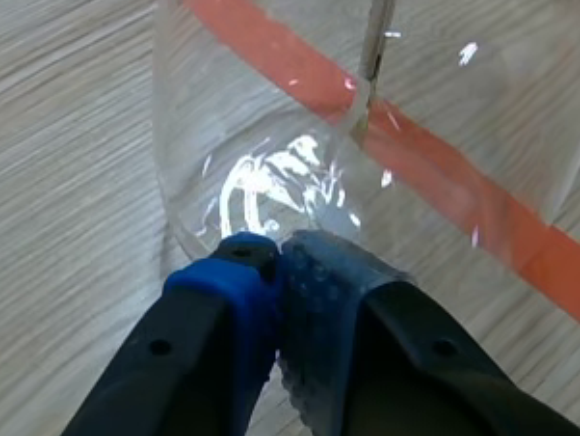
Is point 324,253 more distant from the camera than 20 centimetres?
Nope
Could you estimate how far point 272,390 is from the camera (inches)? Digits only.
6.7
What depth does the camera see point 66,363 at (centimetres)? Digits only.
17.0
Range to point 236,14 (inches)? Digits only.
5.4
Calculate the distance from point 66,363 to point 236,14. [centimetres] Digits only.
8.8
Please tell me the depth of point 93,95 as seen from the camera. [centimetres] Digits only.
21.9
